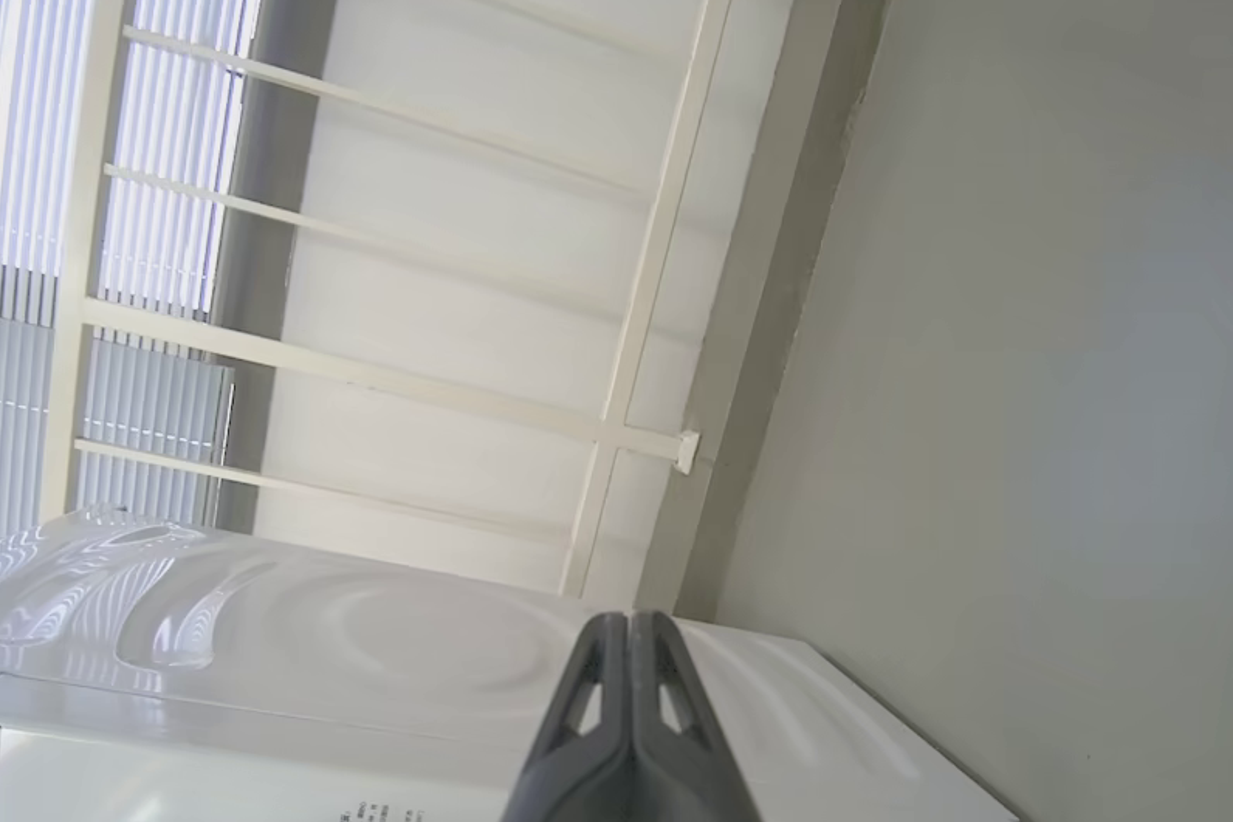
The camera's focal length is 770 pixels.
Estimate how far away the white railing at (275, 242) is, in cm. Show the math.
True span ≈ 81.8 cm
Endpoints: (64, 224), (661, 276)
Apparent span = √((661 - 64)² + (276 - 224)²) = 599 px
Distance = focal length · true span / apparent span = 770 · 81.8 / 599 = 105.2 cm
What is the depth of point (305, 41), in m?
1.07
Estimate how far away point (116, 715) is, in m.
0.41
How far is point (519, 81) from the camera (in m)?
1.11
